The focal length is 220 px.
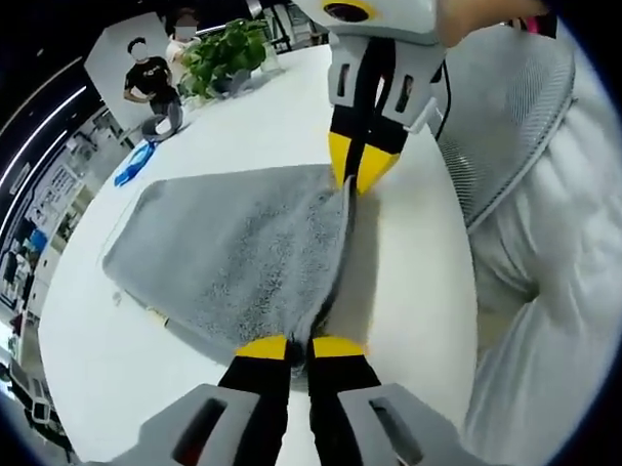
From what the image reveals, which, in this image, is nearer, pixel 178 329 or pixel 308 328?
pixel 308 328

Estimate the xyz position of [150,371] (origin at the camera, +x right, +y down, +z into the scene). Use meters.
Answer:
(-0.157, 0.135, 0.135)

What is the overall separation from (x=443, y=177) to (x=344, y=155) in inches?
4.45

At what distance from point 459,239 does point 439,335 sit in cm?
8.0

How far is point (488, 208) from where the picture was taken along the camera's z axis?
0.471 feet

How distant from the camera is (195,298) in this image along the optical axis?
152 mm

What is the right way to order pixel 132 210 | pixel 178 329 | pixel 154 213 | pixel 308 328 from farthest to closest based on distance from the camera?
pixel 132 210 > pixel 154 213 > pixel 178 329 > pixel 308 328

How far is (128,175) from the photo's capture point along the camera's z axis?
447mm

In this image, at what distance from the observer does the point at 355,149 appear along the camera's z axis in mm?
158

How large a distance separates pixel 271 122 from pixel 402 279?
1.120ft

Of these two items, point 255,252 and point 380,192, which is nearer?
point 255,252

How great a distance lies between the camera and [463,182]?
0.178 meters

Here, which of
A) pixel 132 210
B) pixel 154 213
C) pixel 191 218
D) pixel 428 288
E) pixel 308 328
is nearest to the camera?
pixel 308 328

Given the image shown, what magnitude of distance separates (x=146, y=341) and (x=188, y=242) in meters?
0.121

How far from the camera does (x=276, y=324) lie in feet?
0.415

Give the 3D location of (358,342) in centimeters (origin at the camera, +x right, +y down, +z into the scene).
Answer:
(3.1, 7.1, 12.6)

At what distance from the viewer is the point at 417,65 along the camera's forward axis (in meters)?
0.090

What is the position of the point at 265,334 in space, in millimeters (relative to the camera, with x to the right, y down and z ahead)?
(-28, 63, 124)

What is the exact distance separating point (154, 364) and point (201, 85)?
32.81 inches

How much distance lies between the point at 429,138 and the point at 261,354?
28.7 centimetres

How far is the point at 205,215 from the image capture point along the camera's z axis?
0.215 m

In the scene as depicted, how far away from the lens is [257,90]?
0.565 meters

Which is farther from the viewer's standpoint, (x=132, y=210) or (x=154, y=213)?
(x=132, y=210)
